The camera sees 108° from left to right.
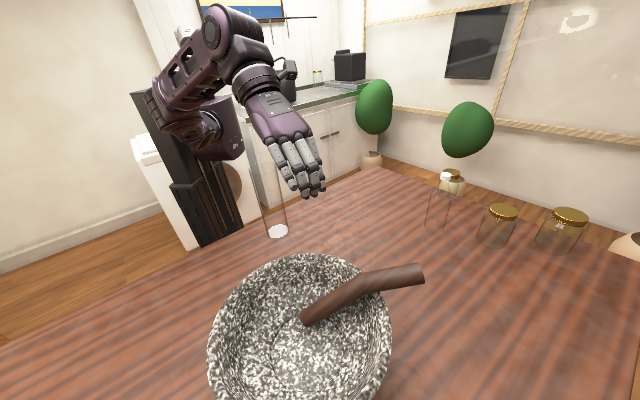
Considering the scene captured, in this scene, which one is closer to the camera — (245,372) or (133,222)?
(245,372)

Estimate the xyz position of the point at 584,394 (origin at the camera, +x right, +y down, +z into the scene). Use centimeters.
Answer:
(49.7, 36.6, 44.0)

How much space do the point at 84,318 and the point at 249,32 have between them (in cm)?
87.9

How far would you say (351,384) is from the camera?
0.446m

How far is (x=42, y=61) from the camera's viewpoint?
1699 millimetres

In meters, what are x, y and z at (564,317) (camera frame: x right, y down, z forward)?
(0.582, 0.280, 0.557)

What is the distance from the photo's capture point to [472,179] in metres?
2.449

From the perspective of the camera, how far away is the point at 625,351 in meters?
0.491

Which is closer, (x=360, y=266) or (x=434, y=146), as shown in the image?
(x=360, y=266)

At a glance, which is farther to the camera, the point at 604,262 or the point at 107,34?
the point at 107,34

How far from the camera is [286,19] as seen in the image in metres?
2.440

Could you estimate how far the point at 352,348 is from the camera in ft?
1.681

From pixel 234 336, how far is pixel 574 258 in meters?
0.962

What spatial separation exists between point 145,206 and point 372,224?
253.0 cm

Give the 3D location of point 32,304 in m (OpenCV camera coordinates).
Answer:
(-2.045, 0.743, 1.665)

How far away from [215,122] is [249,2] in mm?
2186

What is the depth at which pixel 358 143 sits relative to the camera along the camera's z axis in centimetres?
280.7

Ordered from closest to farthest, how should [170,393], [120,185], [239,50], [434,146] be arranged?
[239,50], [170,393], [120,185], [434,146]

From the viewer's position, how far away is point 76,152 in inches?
78.34

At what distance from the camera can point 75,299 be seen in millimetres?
1669

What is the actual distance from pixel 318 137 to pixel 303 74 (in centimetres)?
108.1

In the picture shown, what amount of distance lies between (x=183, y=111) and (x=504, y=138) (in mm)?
2550

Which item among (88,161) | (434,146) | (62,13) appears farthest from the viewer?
(434,146)
